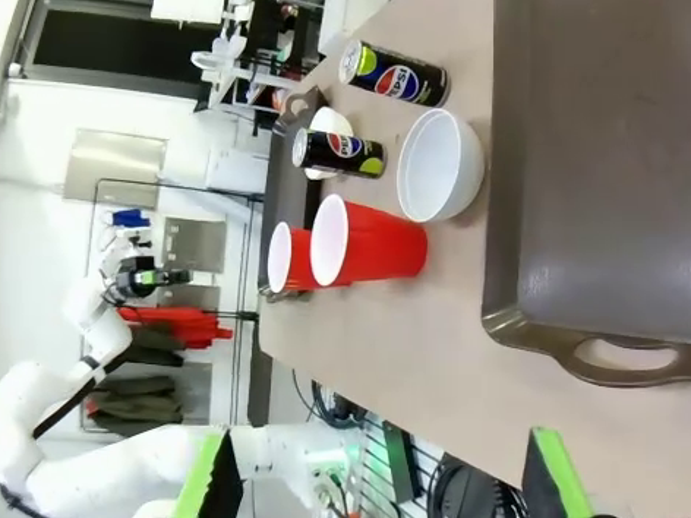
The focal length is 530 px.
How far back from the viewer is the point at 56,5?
12.439ft

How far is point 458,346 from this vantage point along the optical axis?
20.16 inches

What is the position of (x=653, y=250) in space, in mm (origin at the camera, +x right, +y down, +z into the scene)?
(204, -8, 313)

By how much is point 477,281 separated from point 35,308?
13.719 ft

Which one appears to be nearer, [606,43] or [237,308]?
[606,43]

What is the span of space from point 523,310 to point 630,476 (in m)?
0.17

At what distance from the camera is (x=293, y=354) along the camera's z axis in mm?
973

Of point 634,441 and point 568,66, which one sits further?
point 568,66

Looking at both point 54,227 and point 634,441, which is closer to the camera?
point 634,441

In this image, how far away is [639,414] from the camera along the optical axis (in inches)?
12.14

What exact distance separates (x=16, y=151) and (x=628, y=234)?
4.52 m

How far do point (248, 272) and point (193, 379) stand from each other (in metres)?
1.04

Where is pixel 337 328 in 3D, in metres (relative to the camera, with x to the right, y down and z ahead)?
(-0.012, 0.104, 0.793)

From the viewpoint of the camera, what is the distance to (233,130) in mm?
4441

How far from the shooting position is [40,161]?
3791 mm

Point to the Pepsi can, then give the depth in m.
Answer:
[394,75], 0.542 m

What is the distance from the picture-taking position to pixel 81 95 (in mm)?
3938

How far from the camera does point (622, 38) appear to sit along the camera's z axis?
1.120ft
